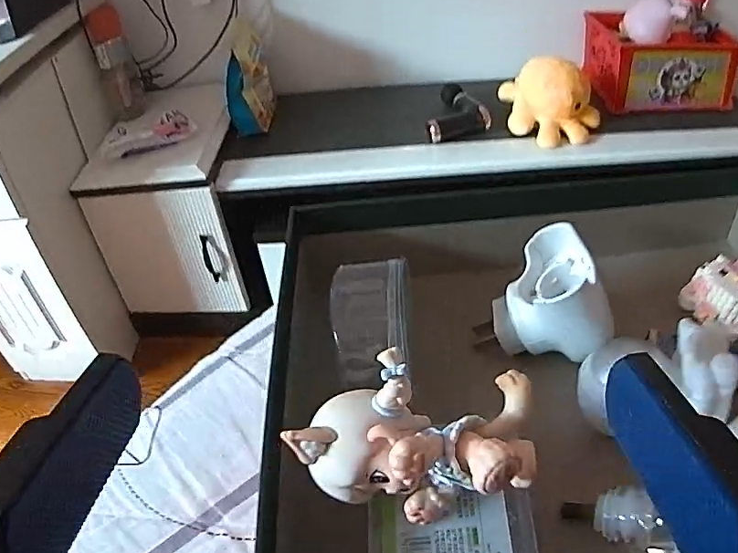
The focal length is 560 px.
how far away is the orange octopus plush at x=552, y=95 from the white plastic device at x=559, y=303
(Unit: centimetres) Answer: 81.7 centimeters
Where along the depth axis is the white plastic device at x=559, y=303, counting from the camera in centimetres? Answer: 23.0 centimeters
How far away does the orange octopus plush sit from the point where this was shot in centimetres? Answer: 97.3 centimeters
